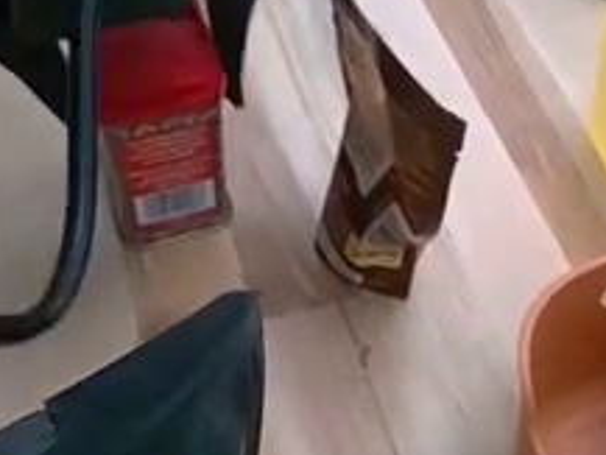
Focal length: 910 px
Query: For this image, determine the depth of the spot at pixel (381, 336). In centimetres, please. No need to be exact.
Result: Looks like 36 cm.
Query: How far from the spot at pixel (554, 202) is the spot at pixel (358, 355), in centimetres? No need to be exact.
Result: Looks like 12 cm.
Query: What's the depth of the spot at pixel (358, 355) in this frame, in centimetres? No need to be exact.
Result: I'd estimate 35 cm.
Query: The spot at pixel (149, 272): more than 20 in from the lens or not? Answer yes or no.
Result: No
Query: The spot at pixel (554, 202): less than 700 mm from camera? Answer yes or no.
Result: Yes
